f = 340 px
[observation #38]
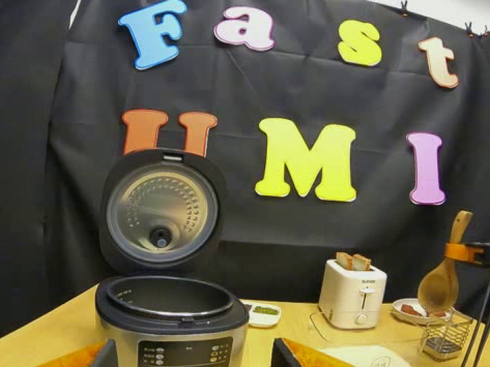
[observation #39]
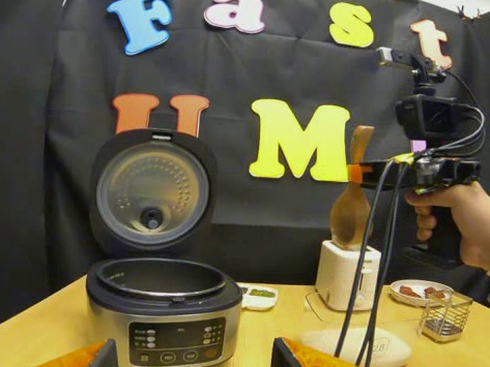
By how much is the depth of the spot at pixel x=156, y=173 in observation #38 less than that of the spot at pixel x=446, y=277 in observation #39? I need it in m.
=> 0.401 m.
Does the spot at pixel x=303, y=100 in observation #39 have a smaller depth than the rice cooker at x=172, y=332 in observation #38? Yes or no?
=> No.
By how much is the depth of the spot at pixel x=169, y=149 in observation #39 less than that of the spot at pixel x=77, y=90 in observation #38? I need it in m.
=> 0.445 m.
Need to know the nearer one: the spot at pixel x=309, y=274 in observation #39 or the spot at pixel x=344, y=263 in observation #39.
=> The spot at pixel x=344, y=263 in observation #39.
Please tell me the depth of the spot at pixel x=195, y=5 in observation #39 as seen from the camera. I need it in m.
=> 1.041 m.
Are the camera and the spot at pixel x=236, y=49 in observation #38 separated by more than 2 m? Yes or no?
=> No.
